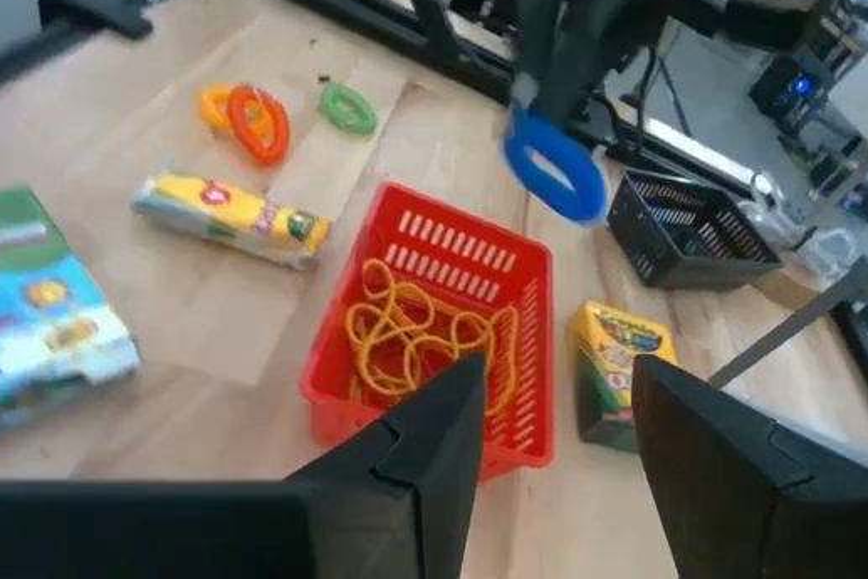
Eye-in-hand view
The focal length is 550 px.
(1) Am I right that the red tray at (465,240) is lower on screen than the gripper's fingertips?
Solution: No.
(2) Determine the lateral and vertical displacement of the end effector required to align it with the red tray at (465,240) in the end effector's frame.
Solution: 4.3cm left; 4.2cm down.
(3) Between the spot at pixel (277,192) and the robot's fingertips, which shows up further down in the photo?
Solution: The robot's fingertips.
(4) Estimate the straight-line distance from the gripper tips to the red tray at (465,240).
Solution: 24.4cm.
